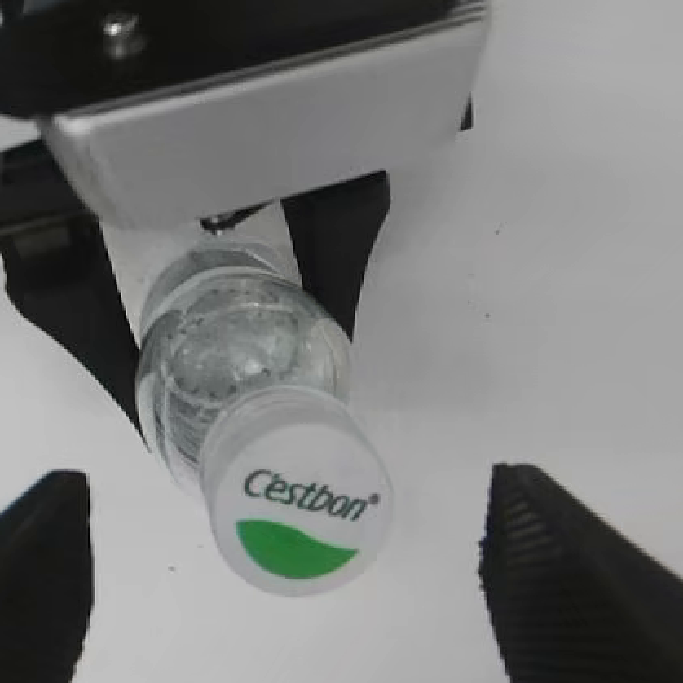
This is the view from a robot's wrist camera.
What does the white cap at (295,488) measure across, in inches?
approximately 1.2 inches
